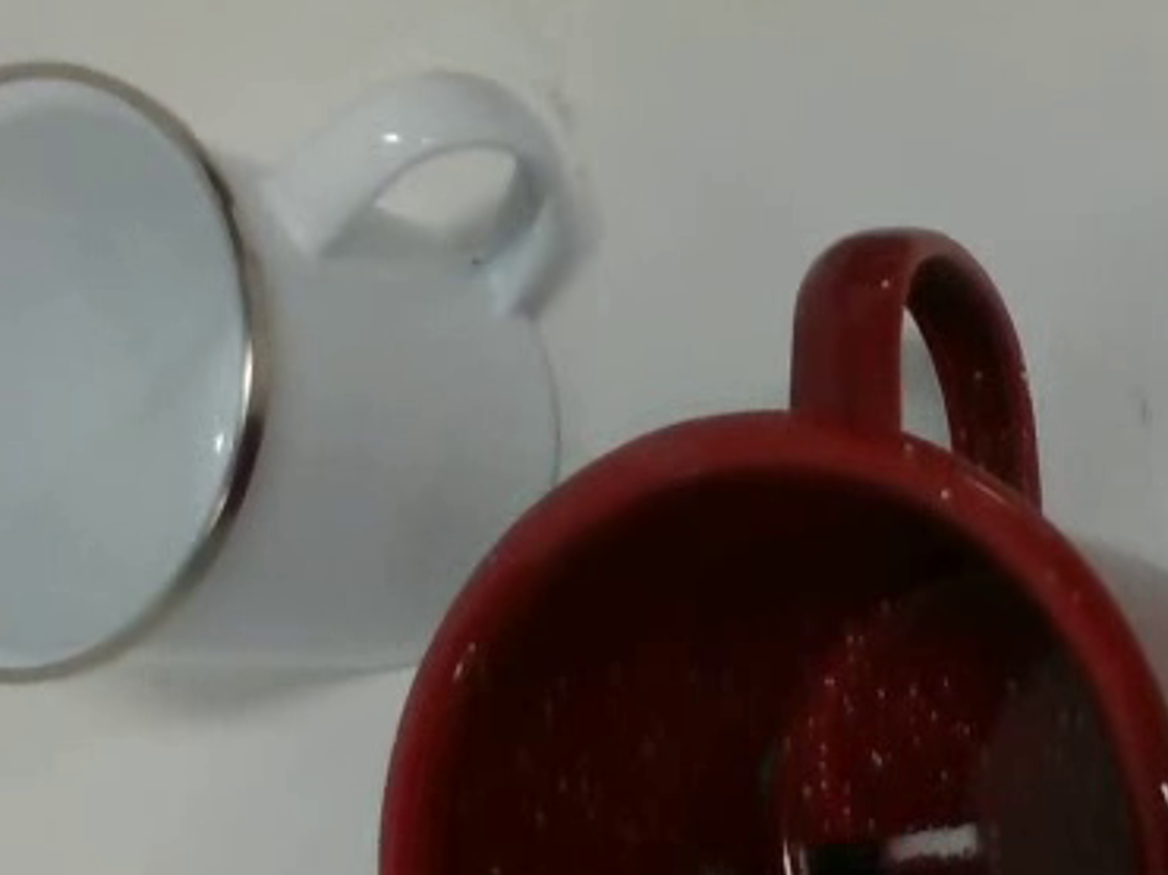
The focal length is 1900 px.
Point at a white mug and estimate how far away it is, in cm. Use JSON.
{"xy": [181, 401], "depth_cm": 34.1}
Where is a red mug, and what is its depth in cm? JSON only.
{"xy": [798, 627], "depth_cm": 25.8}
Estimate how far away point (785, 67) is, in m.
0.33
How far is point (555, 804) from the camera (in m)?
0.24
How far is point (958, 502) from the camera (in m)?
0.19
